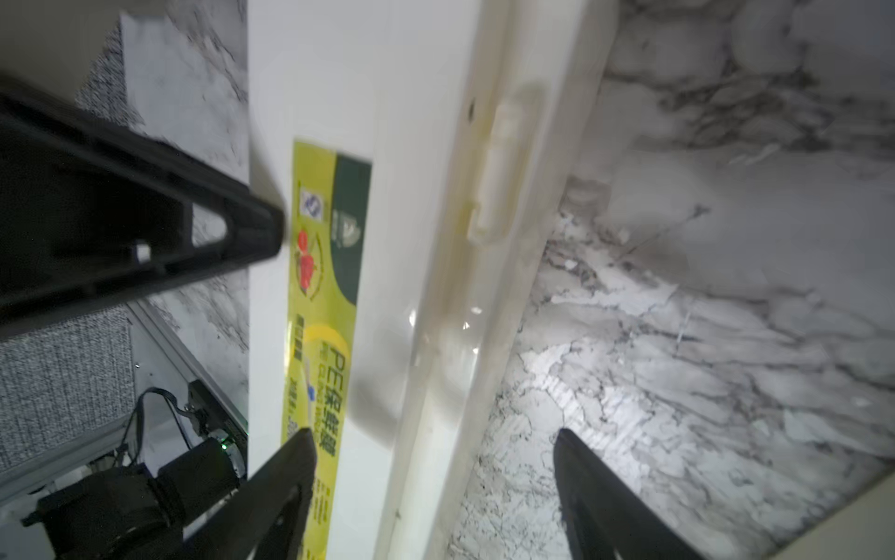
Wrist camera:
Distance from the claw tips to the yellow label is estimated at 8.3 centimetres.
